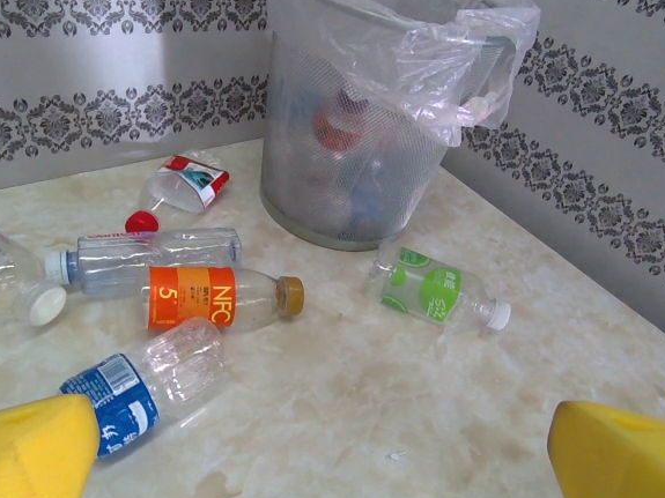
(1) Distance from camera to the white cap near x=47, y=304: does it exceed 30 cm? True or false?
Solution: True
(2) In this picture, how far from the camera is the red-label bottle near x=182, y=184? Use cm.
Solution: 53.6 cm
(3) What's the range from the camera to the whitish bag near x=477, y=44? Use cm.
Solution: 39.4 cm
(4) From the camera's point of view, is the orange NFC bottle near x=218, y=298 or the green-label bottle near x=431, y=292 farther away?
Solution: The green-label bottle
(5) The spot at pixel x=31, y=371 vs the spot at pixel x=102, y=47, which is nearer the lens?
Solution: The spot at pixel x=31, y=371
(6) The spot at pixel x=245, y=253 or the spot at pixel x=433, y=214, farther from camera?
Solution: The spot at pixel x=433, y=214
